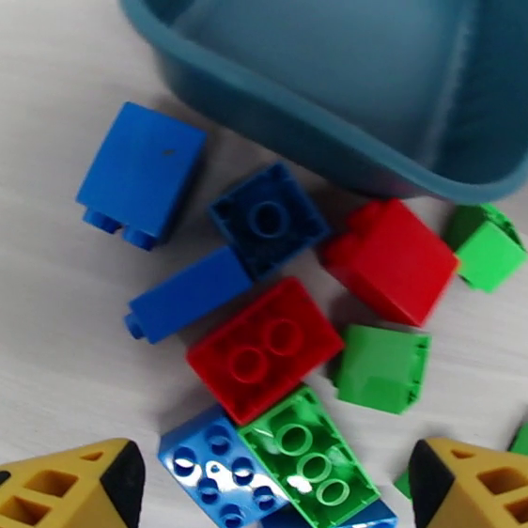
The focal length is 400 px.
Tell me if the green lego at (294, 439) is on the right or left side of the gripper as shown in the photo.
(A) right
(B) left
A

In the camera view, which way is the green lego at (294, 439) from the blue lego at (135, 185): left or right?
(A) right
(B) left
A

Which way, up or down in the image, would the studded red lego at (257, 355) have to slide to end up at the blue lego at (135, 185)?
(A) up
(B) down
A

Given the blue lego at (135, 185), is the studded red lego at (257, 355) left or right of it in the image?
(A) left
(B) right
B

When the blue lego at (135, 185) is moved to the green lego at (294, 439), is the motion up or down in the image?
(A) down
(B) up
A

